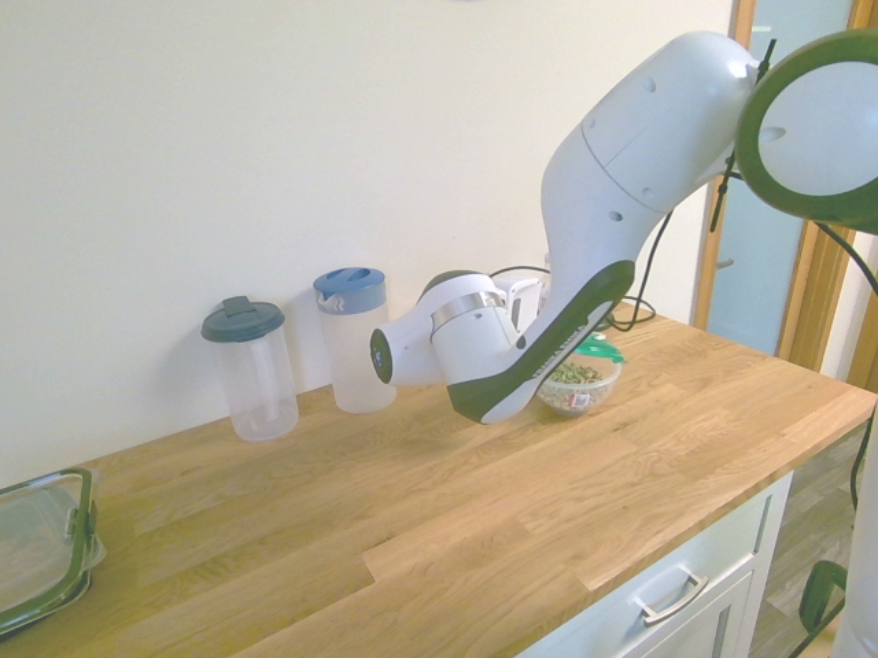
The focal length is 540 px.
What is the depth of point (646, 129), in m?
0.401
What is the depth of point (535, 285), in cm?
77.4
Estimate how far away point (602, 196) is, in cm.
43.8
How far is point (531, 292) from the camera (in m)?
0.774
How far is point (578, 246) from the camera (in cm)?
46.6
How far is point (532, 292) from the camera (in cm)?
77.5
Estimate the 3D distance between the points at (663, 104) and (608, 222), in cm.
9.6
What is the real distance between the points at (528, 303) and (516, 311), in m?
0.024
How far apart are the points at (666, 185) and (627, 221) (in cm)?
4.0
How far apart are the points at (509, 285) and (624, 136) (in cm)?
34.0
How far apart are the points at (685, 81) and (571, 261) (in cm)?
15.8
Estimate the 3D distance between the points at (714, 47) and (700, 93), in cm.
3.3
